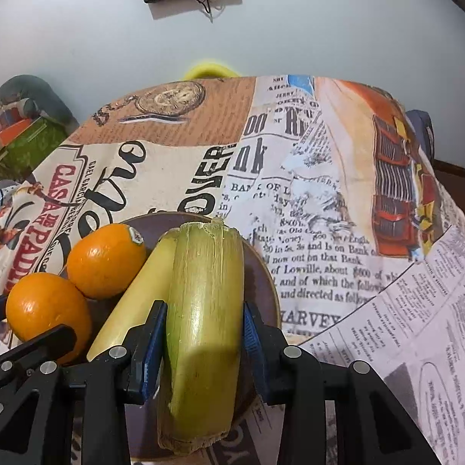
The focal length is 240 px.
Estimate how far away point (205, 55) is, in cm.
83.2
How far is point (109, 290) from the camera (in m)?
0.152
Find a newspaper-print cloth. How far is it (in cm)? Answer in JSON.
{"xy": [320, 171], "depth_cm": 21.6}
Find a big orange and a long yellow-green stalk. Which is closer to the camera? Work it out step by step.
Big orange: pixel (104, 262), depth: about 14.6 cm
Long yellow-green stalk: pixel (205, 294), depth: about 10.2 cm
Comparison: 10.2 < 14.6
Closer: long yellow-green stalk
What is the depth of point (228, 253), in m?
0.112
